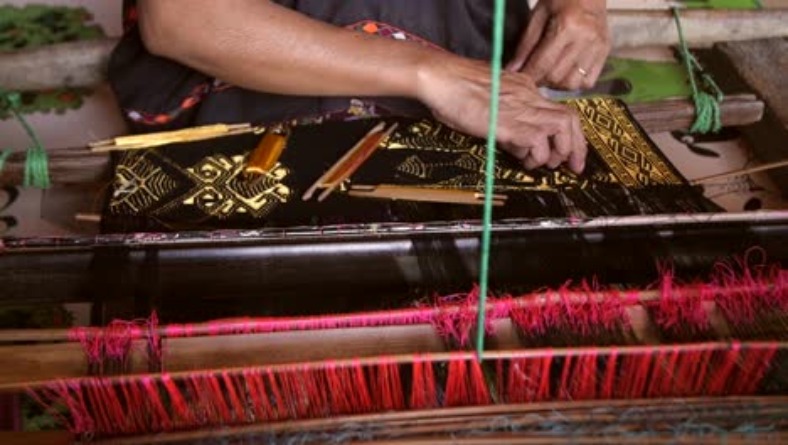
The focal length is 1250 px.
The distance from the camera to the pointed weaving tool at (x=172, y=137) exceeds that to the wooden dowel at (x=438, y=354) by 29.0 cm.
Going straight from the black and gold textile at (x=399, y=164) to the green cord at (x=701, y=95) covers 40.7 cm.
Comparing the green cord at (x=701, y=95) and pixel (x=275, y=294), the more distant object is the green cord at (x=701, y=95).
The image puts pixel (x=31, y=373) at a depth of 94.2 cm.
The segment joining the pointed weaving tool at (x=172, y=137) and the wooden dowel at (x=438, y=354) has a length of 42.6 cm.
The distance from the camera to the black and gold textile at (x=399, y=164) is 122.3 cm.
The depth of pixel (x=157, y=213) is 115.7 cm.
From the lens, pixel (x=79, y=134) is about 168.3 cm away.
